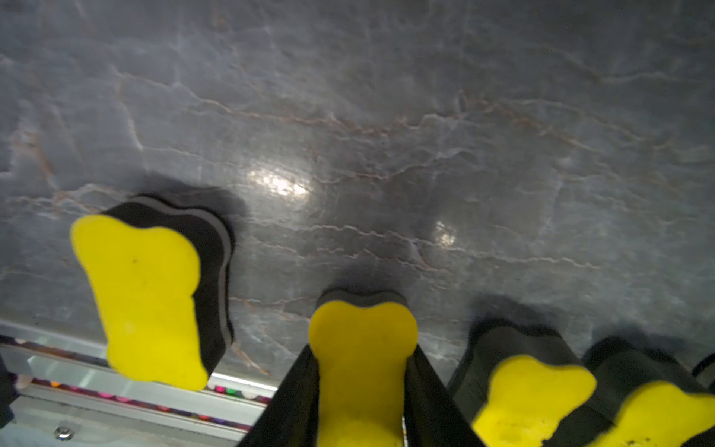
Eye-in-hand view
Who's closer to the camera, the spot at (398, 27) or the spot at (254, 312)?
=> It's the spot at (398, 27).
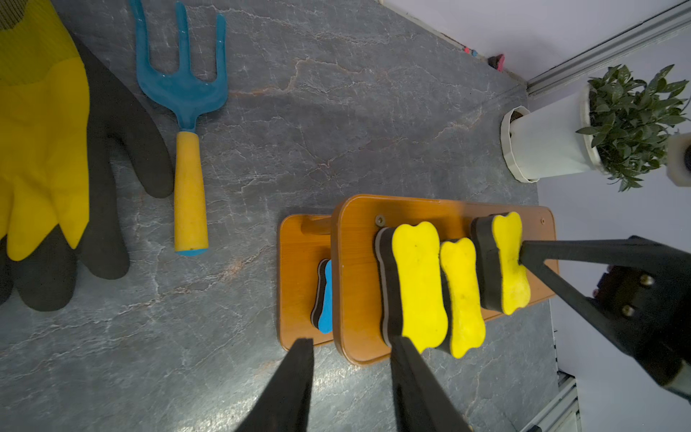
Who's closer to the camera, the spot at (125, 196) or the spot at (265, 97)?
=> It's the spot at (125, 196).
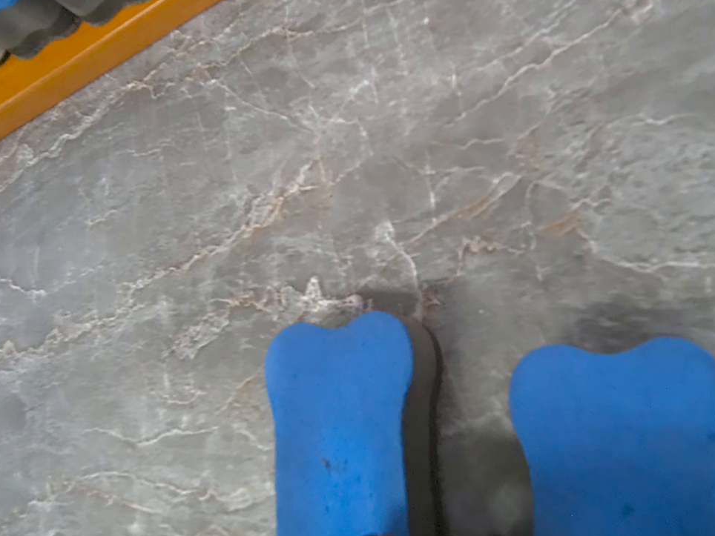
Who's closer to the camera, the spot at (363, 374) or the spot at (53, 316)?
=> It's the spot at (363, 374).
